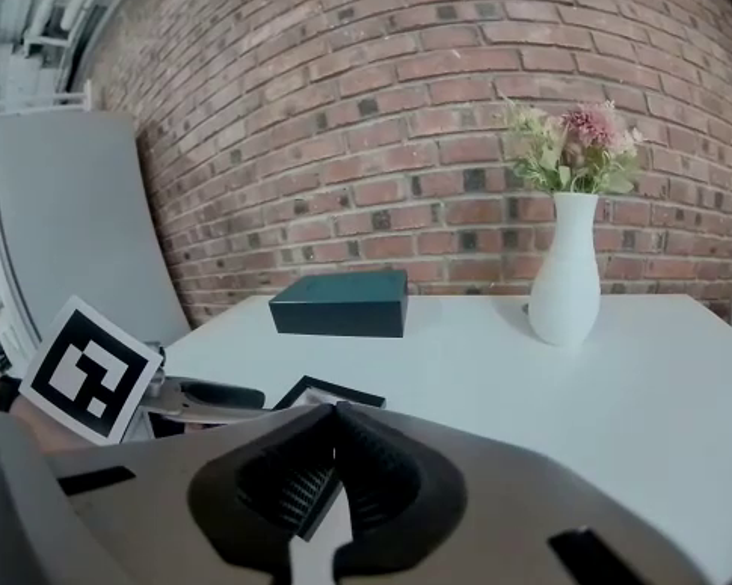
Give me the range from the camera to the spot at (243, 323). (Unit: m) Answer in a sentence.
From the viewpoint of this photo, the spot at (243, 323) is 0.491 m away.
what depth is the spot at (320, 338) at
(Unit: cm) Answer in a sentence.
The range from the camera to the spot at (320, 338) is 40.3 cm.
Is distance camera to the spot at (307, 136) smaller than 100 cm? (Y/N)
Y
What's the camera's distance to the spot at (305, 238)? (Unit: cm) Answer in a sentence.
The spot at (305, 238) sits 55.2 cm from the camera.
